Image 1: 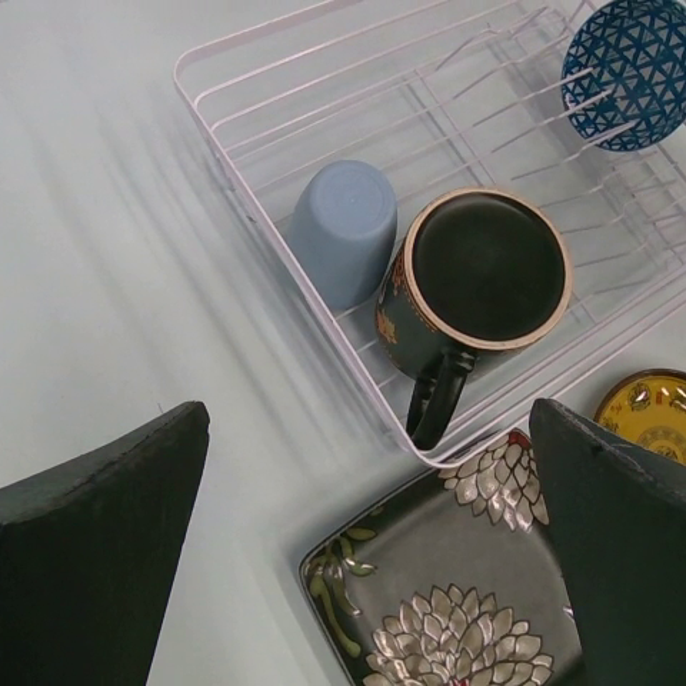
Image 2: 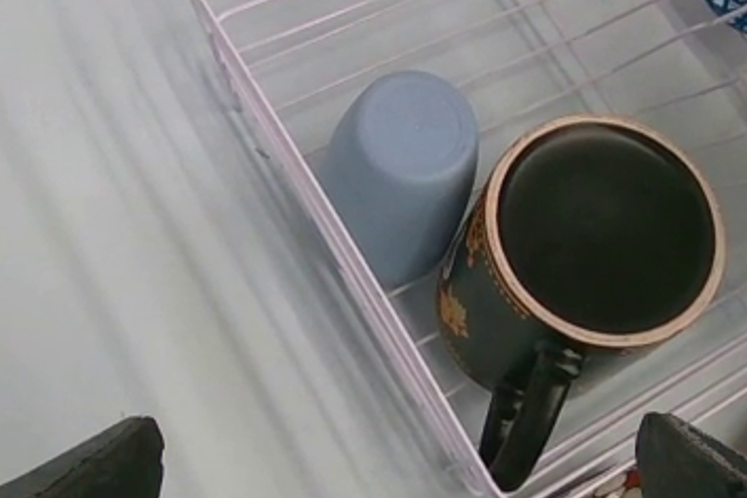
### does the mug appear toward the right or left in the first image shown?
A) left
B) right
B

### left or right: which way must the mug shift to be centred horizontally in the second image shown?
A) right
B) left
B

